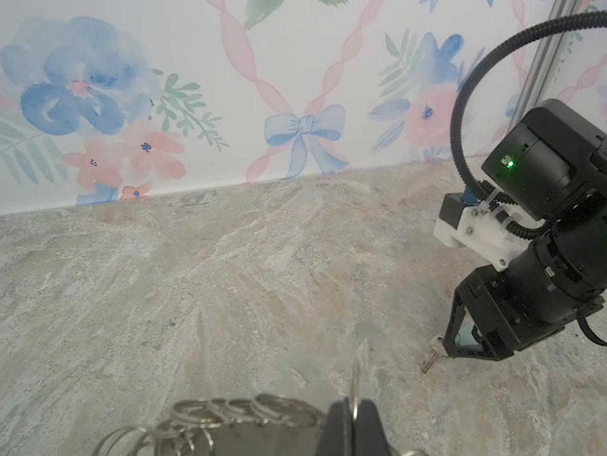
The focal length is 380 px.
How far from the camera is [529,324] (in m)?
0.279

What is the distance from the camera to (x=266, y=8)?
51.3 cm

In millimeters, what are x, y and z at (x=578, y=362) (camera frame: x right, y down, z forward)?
(297, 136, 383)

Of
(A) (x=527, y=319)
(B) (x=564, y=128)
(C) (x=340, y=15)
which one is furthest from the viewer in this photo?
(C) (x=340, y=15)

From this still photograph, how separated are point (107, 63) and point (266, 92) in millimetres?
203

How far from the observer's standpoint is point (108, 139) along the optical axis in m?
0.549

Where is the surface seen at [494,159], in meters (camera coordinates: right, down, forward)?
(0.133, -0.044, 0.247)

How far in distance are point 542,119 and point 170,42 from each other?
0.458 metres

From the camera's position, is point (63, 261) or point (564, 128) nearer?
point (564, 128)

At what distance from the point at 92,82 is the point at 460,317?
50.4 centimetres

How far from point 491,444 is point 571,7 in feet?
2.343

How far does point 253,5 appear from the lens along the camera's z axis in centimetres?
50.8

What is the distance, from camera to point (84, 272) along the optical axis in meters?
0.456

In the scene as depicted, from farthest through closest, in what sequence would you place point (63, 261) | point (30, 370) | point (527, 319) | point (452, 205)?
point (63, 261) > point (30, 370) > point (452, 205) > point (527, 319)

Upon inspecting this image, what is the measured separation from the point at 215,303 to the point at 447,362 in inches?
9.85

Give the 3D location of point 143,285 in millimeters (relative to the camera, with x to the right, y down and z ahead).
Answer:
(-170, 57, 445)

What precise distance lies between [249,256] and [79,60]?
302mm

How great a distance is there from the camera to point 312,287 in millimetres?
452

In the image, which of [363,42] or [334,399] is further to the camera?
[363,42]

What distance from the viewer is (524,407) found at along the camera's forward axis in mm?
346

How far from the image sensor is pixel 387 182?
2.122ft

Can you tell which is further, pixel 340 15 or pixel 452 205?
pixel 340 15

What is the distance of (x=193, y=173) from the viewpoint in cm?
61.6
